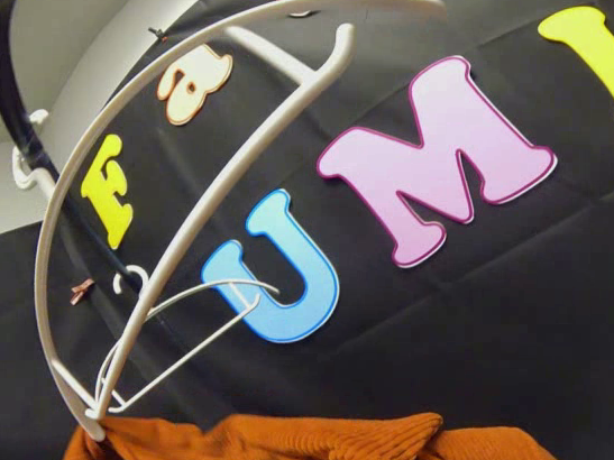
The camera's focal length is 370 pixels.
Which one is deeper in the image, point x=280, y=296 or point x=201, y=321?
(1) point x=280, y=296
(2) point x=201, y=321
2
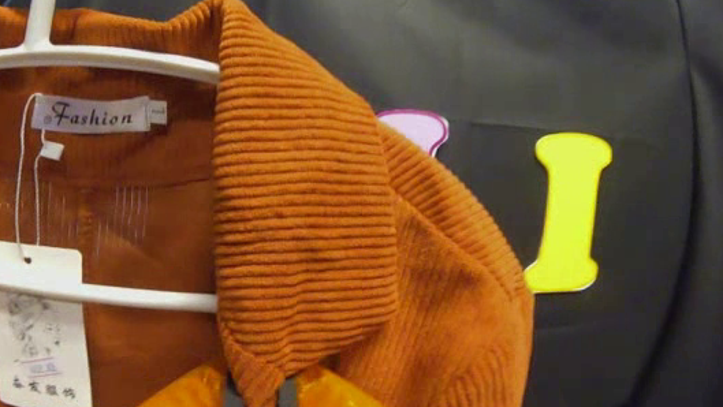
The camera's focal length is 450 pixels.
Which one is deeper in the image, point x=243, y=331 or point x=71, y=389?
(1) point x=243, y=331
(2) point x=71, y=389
2
